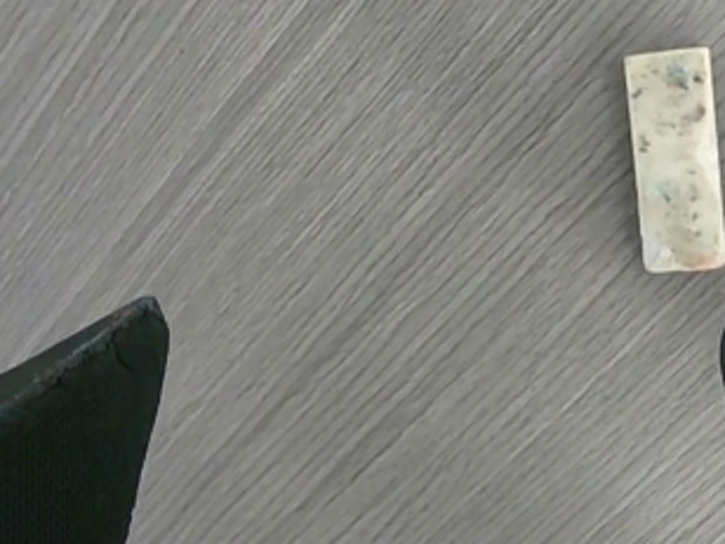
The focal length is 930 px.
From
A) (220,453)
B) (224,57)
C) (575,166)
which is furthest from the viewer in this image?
(220,453)

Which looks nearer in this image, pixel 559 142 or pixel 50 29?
pixel 559 142

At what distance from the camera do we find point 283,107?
26.2 centimetres

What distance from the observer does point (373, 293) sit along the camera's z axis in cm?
26.2

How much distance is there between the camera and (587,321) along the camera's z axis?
0.792ft

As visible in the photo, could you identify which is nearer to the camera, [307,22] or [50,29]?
[307,22]

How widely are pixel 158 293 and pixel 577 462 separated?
5.24 inches

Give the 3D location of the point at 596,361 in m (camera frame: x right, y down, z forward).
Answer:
(0.062, 0.024, 0.242)

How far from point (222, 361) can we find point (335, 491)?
0.051m

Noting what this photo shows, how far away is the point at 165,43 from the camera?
271 millimetres

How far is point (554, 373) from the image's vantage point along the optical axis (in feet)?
0.812

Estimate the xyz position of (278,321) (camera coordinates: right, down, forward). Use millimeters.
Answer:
(-23, 14, 275)

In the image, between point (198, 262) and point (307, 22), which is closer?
point (307, 22)

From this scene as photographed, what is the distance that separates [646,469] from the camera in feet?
0.798

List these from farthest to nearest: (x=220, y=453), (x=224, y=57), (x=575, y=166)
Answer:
(x=220, y=453) > (x=224, y=57) > (x=575, y=166)

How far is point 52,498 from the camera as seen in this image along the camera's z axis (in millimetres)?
112

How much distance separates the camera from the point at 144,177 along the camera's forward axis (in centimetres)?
28.2

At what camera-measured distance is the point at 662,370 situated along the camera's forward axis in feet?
0.776

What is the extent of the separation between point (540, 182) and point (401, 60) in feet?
0.164

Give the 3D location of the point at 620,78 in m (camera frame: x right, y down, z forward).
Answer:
(0.065, -0.049, 0.226)

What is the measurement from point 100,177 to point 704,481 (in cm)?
19.5
